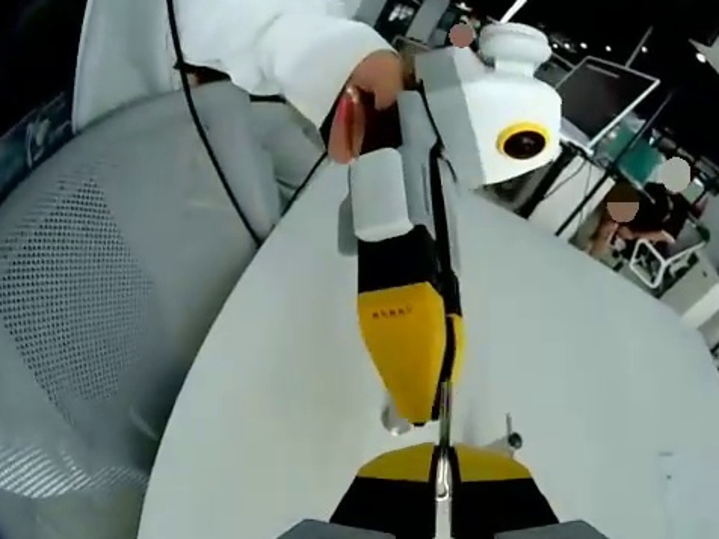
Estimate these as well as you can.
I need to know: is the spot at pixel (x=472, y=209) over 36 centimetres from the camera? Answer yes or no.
yes

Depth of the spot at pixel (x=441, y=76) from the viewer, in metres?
roughly 0.121 metres

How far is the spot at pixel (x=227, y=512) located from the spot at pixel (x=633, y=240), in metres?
roughly 2.420 metres

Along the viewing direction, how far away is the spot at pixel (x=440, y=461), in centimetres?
roughly 9.5 centimetres

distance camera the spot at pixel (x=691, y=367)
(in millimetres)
roughly 413 millimetres

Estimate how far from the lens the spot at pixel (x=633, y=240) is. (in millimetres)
roughly 1583 millimetres

